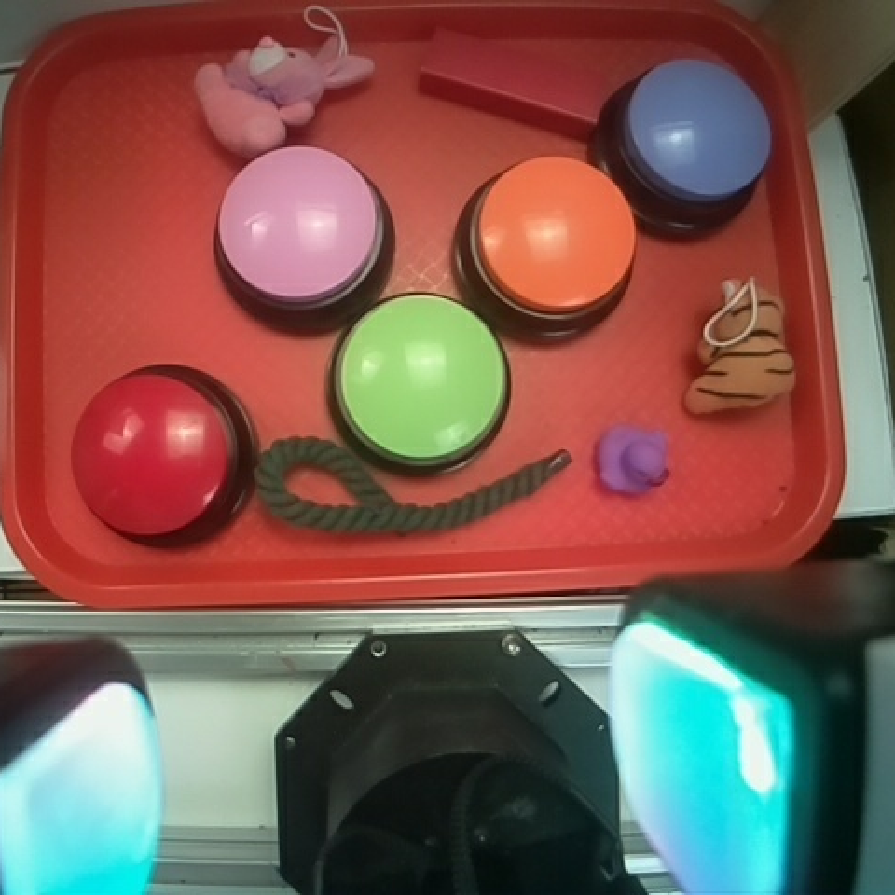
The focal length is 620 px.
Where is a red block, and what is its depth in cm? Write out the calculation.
Location: (513, 88)
Endpoints: (425, 56), (600, 109)
Apparent size = sqrt((600 - 425)**2 + (109 - 56)**2) = 183 px
Actual size ~ 8.9 cm
Depth = focal length * actual size / apparent size = 620 * 8.9 / 183 = 30.2 cm
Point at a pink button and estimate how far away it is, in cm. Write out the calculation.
Location: (301, 228)
Endpoints: (217, 229), (385, 229)
Apparent size = 385 - 217 = 168 px
Actual size ~ 7.4 cm
Depth = focal length * actual size / apparent size = 620 * 7.4 / 168 = 27.3 cm
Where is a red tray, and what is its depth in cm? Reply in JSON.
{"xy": [32, 280], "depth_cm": 29.2}
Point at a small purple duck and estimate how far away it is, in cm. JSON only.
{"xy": [636, 461], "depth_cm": 28.8}
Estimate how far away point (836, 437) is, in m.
0.29
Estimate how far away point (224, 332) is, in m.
0.30
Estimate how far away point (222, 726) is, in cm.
28.5
